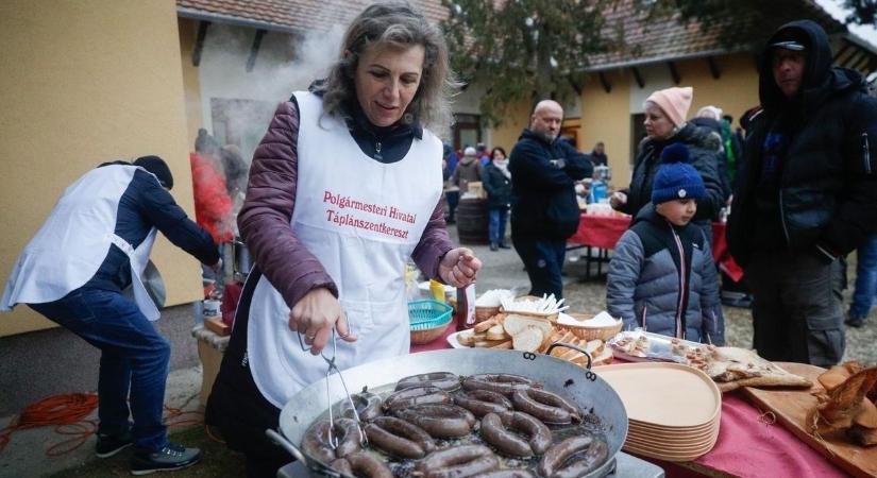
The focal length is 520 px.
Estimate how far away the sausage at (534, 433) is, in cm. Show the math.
Opposite edges: (513, 411), (546, 450)
Real size: about 12.9 cm
Apparent size = sqrt((546 - 513)^2 + (450 - 411)^2) = 51 px
Depth = focal length * real size / apparent size = 520 * 12.9 / 51 = 131.5 cm
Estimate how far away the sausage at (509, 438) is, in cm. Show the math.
Opposite edges: (484, 415), (528, 457)
Real size: about 14.6 cm
Apparent size = sqrt((528 - 484)^2 + (457 - 415)^2) = 61 px
Depth = focal length * real size / apparent size = 520 * 14.6 / 61 = 124.5 cm
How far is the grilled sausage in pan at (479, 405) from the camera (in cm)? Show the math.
Opposite edges: (454, 403), (505, 399)
Real size: about 14.1 cm
Apparent size = sqrt((505 - 454)^2 + (403 - 399)^2) = 51 px
Depth = focal length * real size / apparent size = 520 * 14.1 / 51 = 143.8 cm
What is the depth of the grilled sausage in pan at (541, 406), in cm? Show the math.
Opposite edges: (513, 391), (577, 421)
Real size: about 19.1 cm
Apparent size = sqrt((577 - 513)^2 + (421 - 391)^2) = 71 px
Depth = focal length * real size / apparent size = 520 * 19.1 / 71 = 139.9 cm
